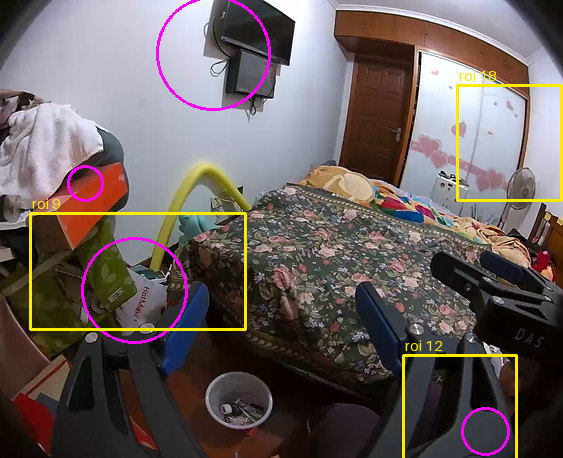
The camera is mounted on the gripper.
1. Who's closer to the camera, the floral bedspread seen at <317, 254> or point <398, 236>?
The floral bedspread seen at <317, 254> is in front.
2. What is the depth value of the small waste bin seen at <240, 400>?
54.9 cm from the camera.
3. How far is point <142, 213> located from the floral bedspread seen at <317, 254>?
My estimate is 89.2 cm.
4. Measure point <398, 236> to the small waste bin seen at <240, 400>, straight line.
Around 81.6 cm, point to point.
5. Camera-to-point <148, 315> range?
About 75.7 cm from the camera.
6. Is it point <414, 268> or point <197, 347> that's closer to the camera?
Should be point <414, 268>.
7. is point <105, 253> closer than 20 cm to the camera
no
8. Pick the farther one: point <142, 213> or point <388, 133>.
It would be point <388, 133>.
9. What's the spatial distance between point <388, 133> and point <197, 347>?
~311.4 cm
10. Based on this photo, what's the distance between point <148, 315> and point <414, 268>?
About 105.0 cm.
